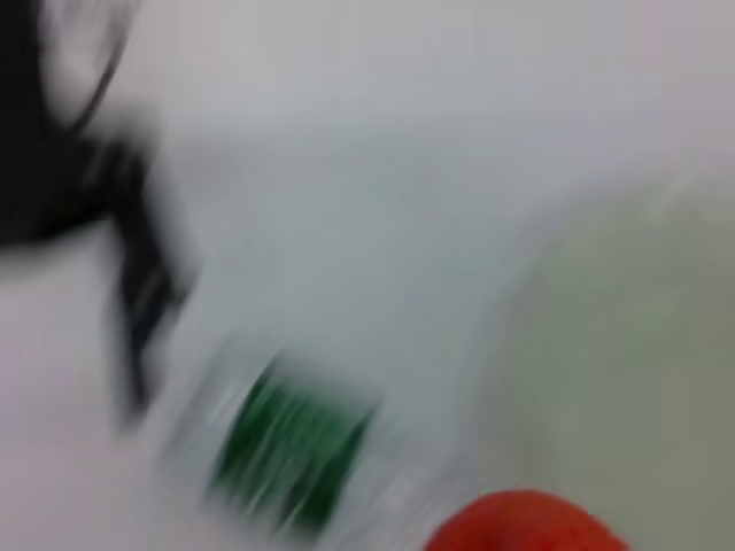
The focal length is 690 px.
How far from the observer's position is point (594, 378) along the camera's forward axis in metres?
0.401

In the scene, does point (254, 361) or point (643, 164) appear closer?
point (254, 361)

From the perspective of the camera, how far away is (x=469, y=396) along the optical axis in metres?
0.392

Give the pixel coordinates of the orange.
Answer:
(530, 524)

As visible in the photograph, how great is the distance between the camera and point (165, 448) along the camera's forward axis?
357 mm

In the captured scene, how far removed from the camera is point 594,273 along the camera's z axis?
0.439 meters

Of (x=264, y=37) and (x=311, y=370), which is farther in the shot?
(x=264, y=37)

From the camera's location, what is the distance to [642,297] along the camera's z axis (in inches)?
17.14

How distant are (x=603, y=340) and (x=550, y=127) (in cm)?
17.4

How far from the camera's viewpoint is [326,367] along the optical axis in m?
0.391

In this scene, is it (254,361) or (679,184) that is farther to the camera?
(679,184)

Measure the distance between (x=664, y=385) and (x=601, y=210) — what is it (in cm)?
12.7

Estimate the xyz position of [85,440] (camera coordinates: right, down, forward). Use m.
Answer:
(-0.147, 0.083, 0.357)

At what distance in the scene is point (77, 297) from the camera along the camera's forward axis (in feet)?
1.304

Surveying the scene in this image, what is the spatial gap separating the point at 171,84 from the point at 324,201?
142mm

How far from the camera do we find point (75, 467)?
1.146ft

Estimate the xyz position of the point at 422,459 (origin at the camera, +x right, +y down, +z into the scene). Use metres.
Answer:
(0.025, 0.096, 0.367)

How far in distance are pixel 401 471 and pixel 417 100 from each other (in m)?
0.272
